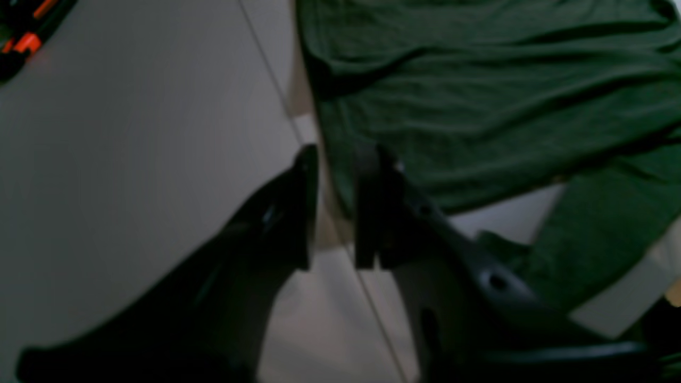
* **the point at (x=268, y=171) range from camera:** 21 cm
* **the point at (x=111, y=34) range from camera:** 27 cm
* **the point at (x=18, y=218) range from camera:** 17 cm
